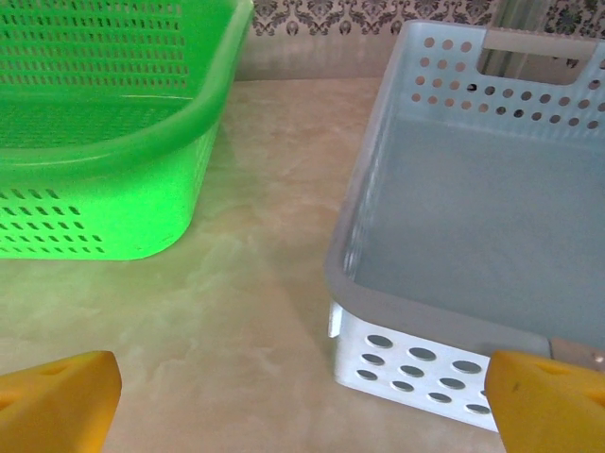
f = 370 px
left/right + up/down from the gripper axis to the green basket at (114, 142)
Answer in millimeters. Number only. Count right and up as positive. (-68, 43)
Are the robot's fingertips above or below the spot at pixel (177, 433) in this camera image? above
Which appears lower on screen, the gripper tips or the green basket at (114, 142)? the gripper tips
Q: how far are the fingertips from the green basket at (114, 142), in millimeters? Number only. 104
